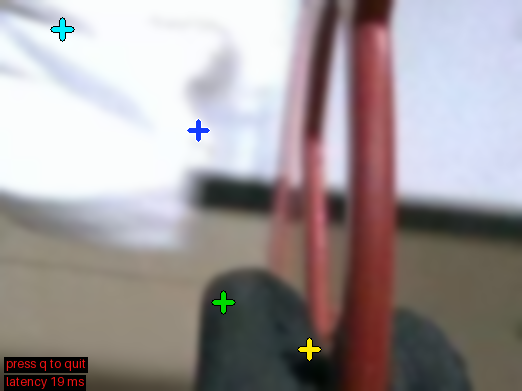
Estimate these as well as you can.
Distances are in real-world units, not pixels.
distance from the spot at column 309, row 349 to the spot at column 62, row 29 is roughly 9.3 inches
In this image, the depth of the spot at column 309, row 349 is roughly 2.8 inches.
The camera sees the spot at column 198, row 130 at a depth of 10.8 inches.
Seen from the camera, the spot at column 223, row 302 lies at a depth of 3.3 inches.
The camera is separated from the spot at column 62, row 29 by 11.0 inches.
